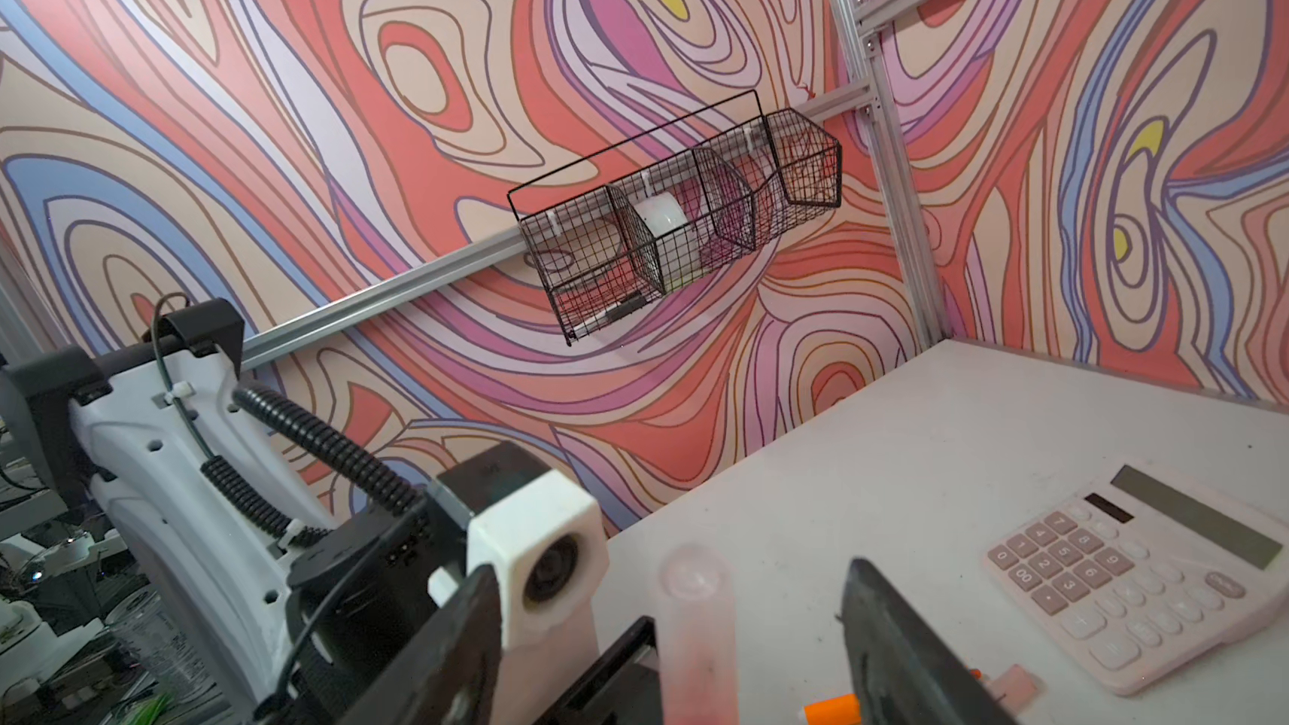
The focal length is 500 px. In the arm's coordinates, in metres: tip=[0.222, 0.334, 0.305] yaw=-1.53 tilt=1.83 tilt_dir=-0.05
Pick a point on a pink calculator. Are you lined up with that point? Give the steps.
Pink calculator: at (1151, 569)
Going straight down, the gripper lands at: (661, 600)
Gap right in the picture ~ 0.253 m
Gap up in the picture ~ 0.211 m
Picture right, in the arm's axes = (cos(yaw), sin(yaw)) = (cos(-1.53), sin(-1.53)) = (0.041, -0.999)
Picture up, in the arm's axes = (-sin(yaw), cos(yaw)) = (0.999, 0.041)
Move = gap right * picture right + gap up * picture up = 0.253 * (0.041, -0.999) + 0.211 * (0.999, 0.041) = (0.221, -0.244) m
Target = tip + move = (0.222, 0.334) + (0.221, -0.244) = (0.443, 0.090) m
Length of the move = sqrt(0.221**2 + (-0.244)**2) = 0.329 m
Lined up (within 0.02 m)? 0.329 >= 0.02, so no
